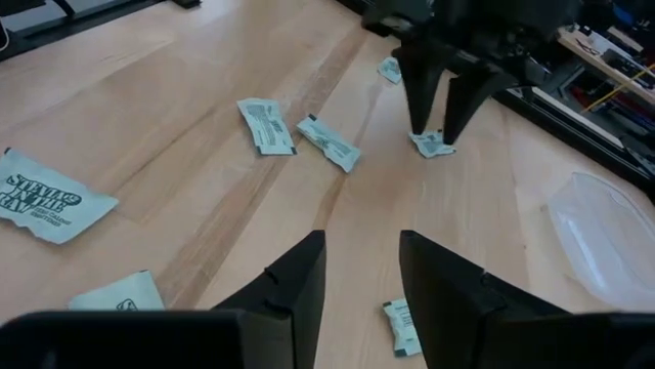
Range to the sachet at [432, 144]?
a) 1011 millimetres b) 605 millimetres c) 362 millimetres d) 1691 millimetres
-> c
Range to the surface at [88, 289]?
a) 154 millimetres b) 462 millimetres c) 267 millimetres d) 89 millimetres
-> a
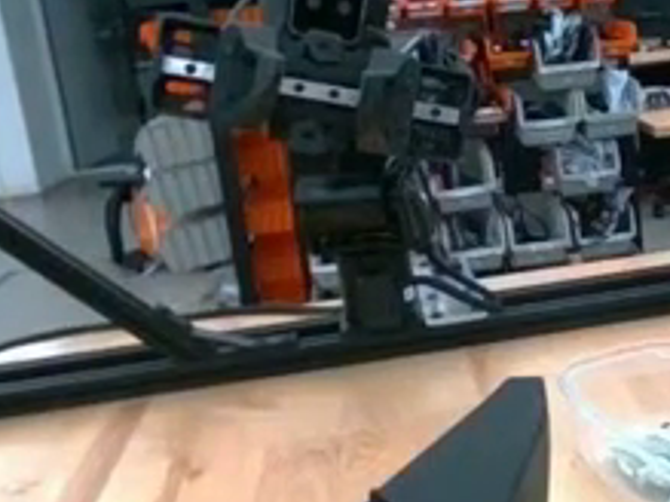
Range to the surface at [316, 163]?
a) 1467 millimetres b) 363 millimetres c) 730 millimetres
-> c
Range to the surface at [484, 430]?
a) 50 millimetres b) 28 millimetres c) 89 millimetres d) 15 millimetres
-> c
